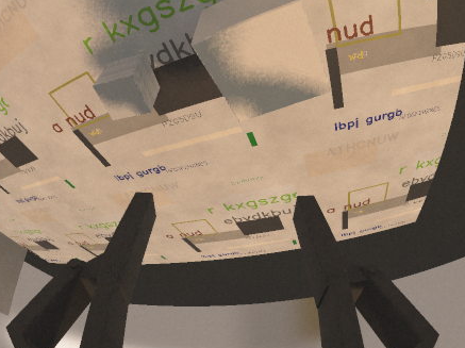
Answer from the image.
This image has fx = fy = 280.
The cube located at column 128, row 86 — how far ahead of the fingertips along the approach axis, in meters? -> approx. 0.069 meters
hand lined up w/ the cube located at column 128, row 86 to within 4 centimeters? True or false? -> false
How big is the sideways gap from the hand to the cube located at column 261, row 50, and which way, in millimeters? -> right by 19 millimeters
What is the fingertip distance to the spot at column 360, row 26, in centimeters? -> approx. 16.3 centimeters
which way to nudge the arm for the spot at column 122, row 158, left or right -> left
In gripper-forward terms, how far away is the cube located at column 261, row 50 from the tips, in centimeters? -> approx. 2.9 centimeters
